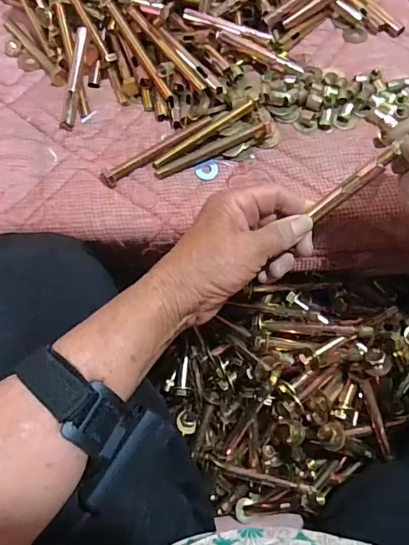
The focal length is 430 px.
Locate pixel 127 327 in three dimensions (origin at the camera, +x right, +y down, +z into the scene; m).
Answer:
(-0.048, 0.034, 0.270)

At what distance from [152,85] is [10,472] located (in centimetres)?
33.2

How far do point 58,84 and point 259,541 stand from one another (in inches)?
16.86

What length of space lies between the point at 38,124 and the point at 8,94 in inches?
1.96

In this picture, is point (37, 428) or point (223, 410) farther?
point (223, 410)

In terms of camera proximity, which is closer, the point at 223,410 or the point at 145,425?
the point at 145,425

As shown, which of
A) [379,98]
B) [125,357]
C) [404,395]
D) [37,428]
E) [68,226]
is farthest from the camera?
[404,395]

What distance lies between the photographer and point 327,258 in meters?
0.40

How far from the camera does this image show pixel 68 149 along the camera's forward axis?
388mm

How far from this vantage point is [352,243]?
0.39 m

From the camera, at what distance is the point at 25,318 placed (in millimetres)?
284

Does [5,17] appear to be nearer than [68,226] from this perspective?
No

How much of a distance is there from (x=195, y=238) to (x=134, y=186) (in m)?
0.11

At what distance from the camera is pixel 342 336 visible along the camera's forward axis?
418 mm

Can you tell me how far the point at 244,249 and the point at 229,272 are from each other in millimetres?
18

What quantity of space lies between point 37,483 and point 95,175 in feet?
0.80

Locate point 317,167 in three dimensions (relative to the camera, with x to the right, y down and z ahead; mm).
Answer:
(99, -92, 379)

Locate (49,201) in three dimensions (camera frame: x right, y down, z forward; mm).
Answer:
(-130, -59, 364)

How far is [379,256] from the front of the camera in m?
0.41

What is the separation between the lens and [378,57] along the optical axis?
430 millimetres

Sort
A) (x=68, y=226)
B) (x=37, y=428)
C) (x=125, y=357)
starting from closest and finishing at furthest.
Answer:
1. (x=37, y=428)
2. (x=125, y=357)
3. (x=68, y=226)

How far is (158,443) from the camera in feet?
0.99

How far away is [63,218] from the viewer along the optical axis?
14.19 inches
